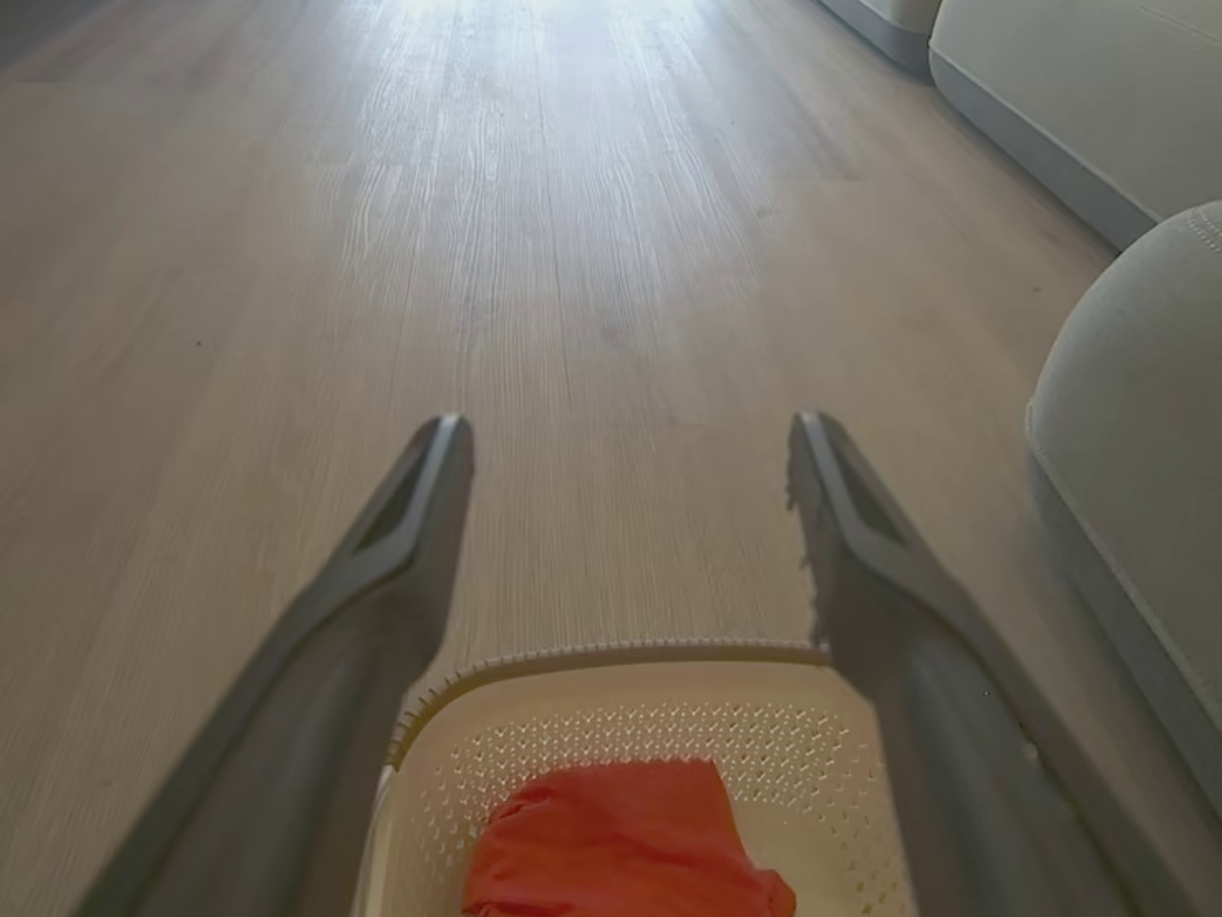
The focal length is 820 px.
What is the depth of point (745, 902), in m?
0.450
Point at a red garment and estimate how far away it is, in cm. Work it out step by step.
Location: (625, 868)
Edge pixels: (470, 859), (751, 859)
Size in the image = 751 - 470 = 281 px
Physical size: about 16.0 cm
Depth = focal length * physical size / size in the image = 820 * 16.0 / 281 = 46.7 cm
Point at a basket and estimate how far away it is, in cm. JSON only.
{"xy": [611, 670], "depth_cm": 44.4}
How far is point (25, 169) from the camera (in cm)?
106.8
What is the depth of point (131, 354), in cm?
81.2
